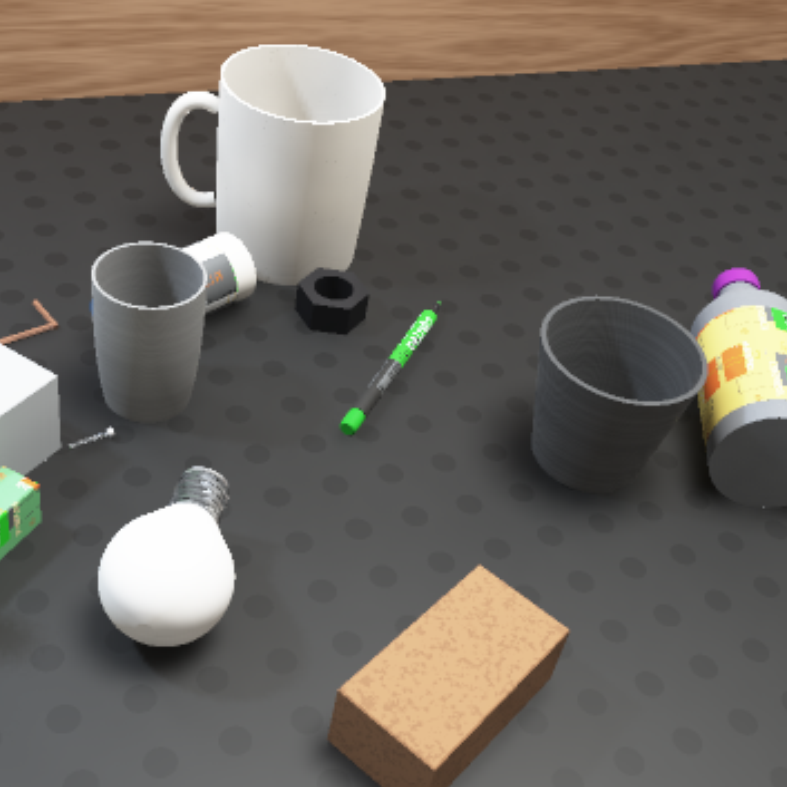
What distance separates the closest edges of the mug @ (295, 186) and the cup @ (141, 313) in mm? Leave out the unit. 98
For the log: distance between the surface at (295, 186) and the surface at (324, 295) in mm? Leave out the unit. 75
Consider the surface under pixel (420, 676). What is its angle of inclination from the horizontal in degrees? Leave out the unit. 0
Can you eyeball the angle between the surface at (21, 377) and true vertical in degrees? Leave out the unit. 90
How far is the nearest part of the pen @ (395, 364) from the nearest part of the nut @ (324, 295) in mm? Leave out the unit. 30
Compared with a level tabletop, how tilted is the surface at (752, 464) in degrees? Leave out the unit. 90
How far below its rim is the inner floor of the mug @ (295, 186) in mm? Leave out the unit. 112
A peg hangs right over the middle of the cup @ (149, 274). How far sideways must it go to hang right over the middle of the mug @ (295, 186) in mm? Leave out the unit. 176
